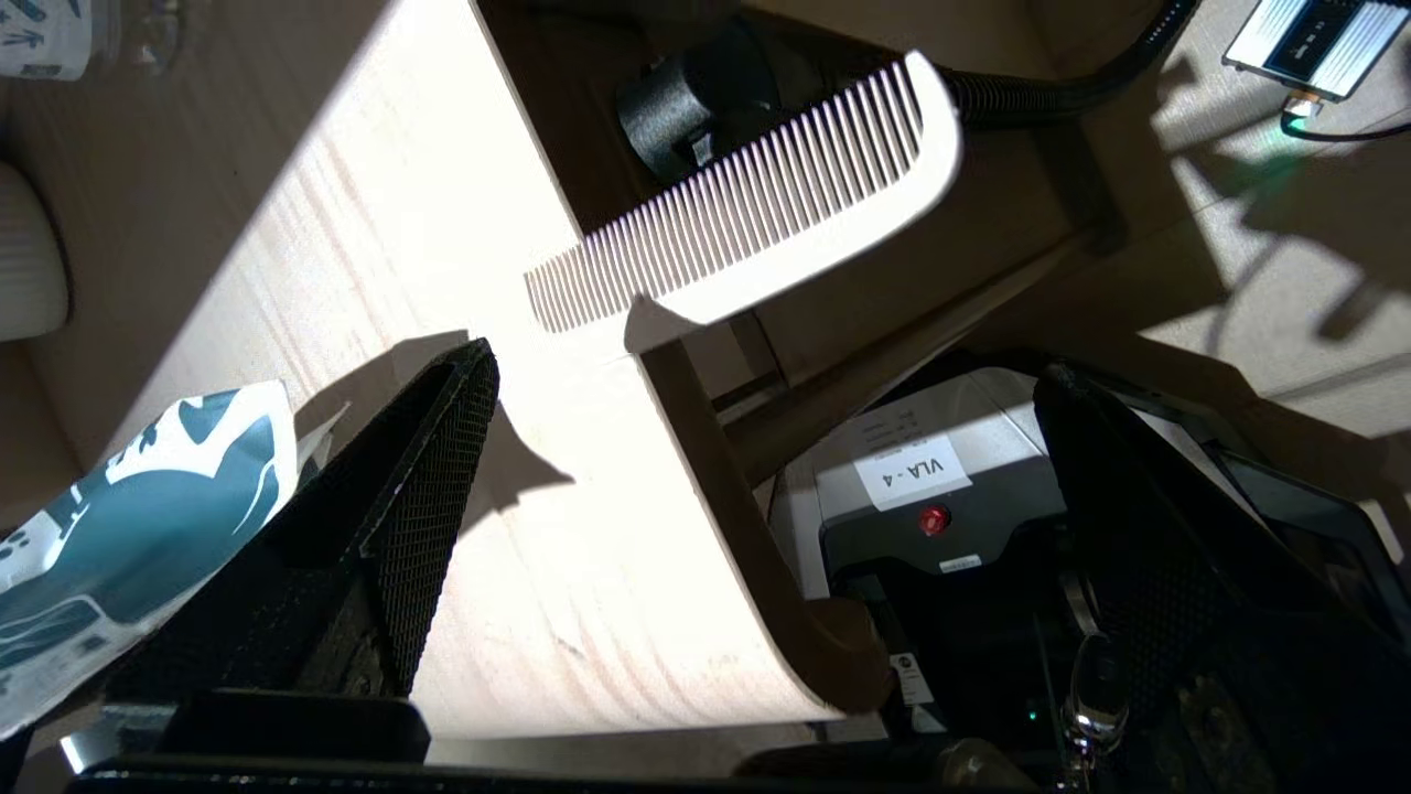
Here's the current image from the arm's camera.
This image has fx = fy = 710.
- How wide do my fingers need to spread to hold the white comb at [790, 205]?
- Approx. 2.8 cm
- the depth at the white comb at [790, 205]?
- Approx. 12.7 cm
